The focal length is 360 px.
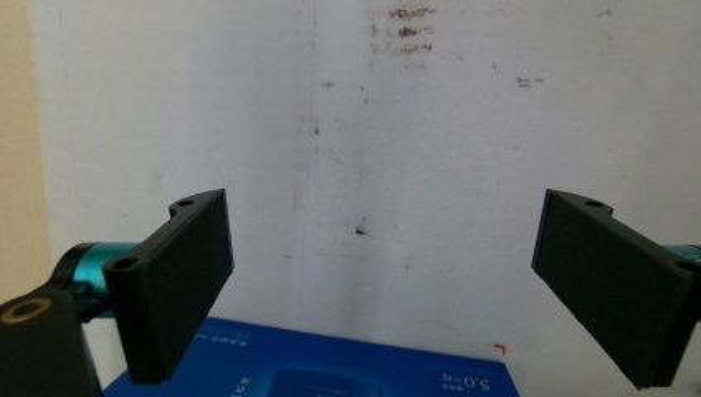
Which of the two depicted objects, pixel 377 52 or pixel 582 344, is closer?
pixel 377 52

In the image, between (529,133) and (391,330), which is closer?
(529,133)

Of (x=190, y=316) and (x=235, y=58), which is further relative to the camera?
(x=235, y=58)

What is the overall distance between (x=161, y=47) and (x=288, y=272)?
17.9cm

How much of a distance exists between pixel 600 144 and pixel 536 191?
0.159ft

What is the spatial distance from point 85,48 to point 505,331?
35.8cm

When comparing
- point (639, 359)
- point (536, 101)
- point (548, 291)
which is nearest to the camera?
point (639, 359)

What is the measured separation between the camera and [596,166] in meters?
0.23

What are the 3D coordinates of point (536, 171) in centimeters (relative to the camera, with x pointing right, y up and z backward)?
(12.2, 1.8, -23.5)

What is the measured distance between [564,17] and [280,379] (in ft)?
0.93

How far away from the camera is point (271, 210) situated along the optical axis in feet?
0.84

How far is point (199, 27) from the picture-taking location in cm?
23.7

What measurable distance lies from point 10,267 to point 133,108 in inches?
6.95

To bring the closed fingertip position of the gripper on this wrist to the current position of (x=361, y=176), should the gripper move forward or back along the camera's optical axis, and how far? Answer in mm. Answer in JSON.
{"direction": "forward", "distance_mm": 132}

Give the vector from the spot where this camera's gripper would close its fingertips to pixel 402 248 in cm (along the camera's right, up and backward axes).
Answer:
(2.7, -2.8, -13.9)

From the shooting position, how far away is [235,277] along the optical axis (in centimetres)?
26.9

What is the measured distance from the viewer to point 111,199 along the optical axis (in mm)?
267

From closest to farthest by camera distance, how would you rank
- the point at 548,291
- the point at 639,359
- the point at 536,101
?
the point at 639,359 → the point at 536,101 → the point at 548,291

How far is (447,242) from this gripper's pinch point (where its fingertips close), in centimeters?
14.9

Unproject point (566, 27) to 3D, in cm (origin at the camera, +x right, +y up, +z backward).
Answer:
(13.2, 10.5, -21.8)

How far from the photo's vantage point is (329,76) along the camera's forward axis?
0.771 ft

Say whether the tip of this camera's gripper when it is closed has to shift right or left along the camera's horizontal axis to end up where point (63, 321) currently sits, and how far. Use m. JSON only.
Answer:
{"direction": "left", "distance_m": 0.057}

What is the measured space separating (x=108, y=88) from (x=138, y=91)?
0.074 ft

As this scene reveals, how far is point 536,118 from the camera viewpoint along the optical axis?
22.9 centimetres

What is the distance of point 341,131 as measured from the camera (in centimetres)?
24.1

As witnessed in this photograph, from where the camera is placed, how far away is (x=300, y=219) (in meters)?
0.26

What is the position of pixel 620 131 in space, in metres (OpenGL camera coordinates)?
(0.171, 0.043, -0.226)
